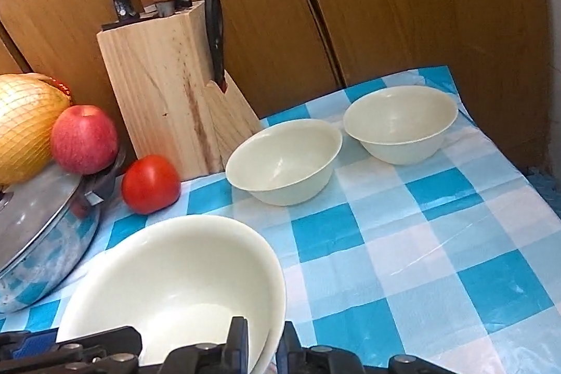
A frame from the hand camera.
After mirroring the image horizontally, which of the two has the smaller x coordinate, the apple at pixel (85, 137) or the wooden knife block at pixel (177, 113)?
the wooden knife block

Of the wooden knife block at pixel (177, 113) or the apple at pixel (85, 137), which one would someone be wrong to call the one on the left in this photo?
the wooden knife block

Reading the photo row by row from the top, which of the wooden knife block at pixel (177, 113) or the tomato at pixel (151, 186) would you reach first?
the wooden knife block

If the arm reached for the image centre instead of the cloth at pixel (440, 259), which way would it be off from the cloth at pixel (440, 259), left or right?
left

